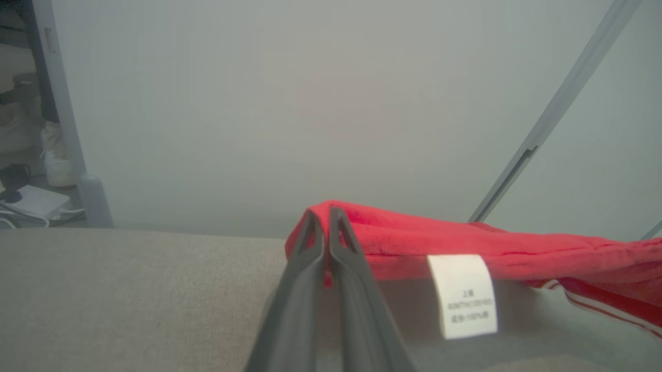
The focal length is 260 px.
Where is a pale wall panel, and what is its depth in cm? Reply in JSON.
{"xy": [310, 103], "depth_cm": 47.2}
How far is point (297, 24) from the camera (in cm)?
39.7
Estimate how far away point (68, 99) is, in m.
0.39
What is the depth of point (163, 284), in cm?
23.4
